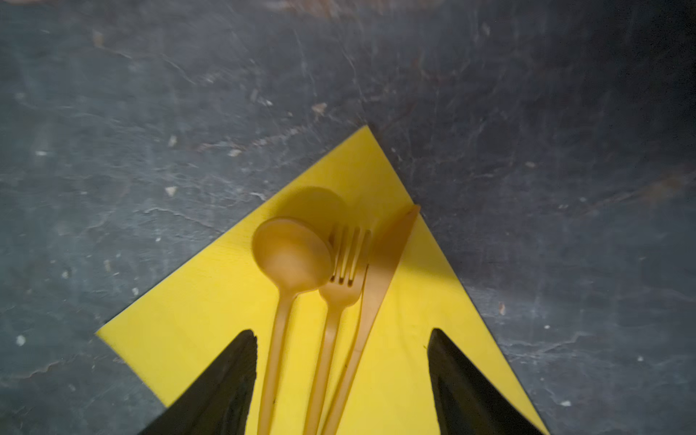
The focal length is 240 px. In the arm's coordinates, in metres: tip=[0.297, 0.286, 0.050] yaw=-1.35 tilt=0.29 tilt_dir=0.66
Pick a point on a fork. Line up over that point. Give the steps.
Fork: at (344, 279)
Where the gripper would land: (347, 298)
Offset right in the image ≈ -0.002 m
Offset up in the image ≈ 0.010 m
Image right, in the arm's axes = (cos(yaw), sin(yaw)) = (cos(-1.35), sin(-1.35)) = (0.219, -0.976)
Image up, in the arm's axes = (-sin(yaw), cos(yaw)) = (0.976, 0.219)
Move = offset right × image right + offset up × image up = -0.002 × (0.219, -0.976) + 0.010 × (0.976, 0.219) = (0.009, 0.004) m
New position = tip + move = (0.297, 0.286) + (0.009, 0.004) = (0.306, 0.290) m
Length of the move = √(0.009² + 0.004²) = 0.010 m
Already lined up (within 0.02 m)? 0.010 < 0.02, so yes
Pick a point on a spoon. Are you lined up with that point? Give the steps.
Spoon: at (292, 256)
Where the gripper would land: (347, 298)
Offset right in the image ≈ -0.025 m
Offset up in the image ≈ 0.025 m
Image right, in the arm's axes = (cos(yaw), sin(yaw)) = (cos(-1.35), sin(-1.35)) = (0.219, -0.976)
Image up, in the arm's axes = (-sin(yaw), cos(yaw)) = (0.976, 0.219)
Move = offset right × image right + offset up × image up = -0.025 × (0.219, -0.976) + 0.025 × (0.976, 0.219) = (0.019, 0.030) m
New position = tip + move = (0.297, 0.286) + (0.019, 0.030) = (0.316, 0.316) m
Length of the move = √(0.019² + 0.030²) = 0.036 m
Lined up (within 0.02 m)? 0.036 ≥ 0.02, so no
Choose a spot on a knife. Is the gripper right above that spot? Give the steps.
Knife: at (384, 263)
Where the gripper would land: (347, 298)
Offset right in the image ≈ 0.018 m
Offset up in the image ≈ 0.018 m
Image right, in the arm's axes = (cos(yaw), sin(yaw)) = (cos(-1.35), sin(-1.35)) = (0.219, -0.976)
Image up, in the arm's axes = (-sin(yaw), cos(yaw)) = (0.976, 0.219)
Move = offset right × image right + offset up × image up = 0.018 × (0.219, -0.976) + 0.018 × (0.976, 0.219) = (0.022, -0.014) m
New position = tip + move = (0.297, 0.286) + (0.022, -0.014) = (0.319, 0.272) m
Length of the move = √(0.022² + (-0.014)²) = 0.026 m
Lined up (within 0.02 m)? 0.026 ≥ 0.02, so no
